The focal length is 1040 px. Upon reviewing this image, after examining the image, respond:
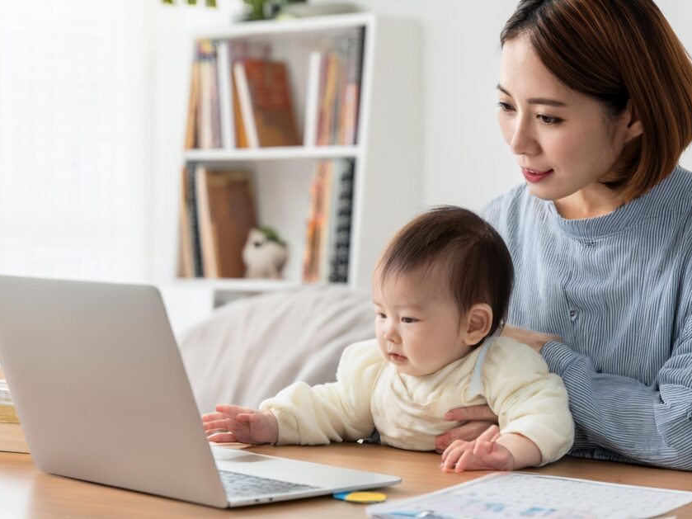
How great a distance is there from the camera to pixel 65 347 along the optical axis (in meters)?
0.99

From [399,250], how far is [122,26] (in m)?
2.51

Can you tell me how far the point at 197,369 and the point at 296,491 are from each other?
1.61 metres

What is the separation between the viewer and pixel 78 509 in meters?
0.92

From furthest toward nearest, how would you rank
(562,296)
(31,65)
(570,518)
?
(31,65) → (562,296) → (570,518)

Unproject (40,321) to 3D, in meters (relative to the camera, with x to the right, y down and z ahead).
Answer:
(-0.29, 0.06, 1.00)

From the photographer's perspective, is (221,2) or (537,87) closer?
(537,87)

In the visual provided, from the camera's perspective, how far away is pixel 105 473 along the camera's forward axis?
1.01 meters

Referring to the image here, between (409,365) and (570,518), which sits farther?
(409,365)

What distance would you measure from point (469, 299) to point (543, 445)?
184 mm

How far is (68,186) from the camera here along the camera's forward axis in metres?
3.25

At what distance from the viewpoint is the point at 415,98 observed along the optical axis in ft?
10.0

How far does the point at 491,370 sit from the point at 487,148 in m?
1.82

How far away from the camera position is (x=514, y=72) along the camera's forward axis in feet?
4.14

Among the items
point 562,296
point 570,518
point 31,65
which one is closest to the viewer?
point 570,518

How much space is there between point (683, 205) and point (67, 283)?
0.78 m

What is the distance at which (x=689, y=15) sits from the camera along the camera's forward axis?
250 centimetres

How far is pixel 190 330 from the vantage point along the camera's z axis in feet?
8.45

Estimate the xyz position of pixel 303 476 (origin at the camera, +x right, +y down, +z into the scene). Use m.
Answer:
(-0.04, 0.21, 1.00)

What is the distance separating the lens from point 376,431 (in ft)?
4.23

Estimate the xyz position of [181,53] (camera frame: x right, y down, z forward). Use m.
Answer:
(-0.57, -0.72, 3.60)

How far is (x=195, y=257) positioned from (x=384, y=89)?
0.87m

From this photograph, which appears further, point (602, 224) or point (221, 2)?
point (221, 2)
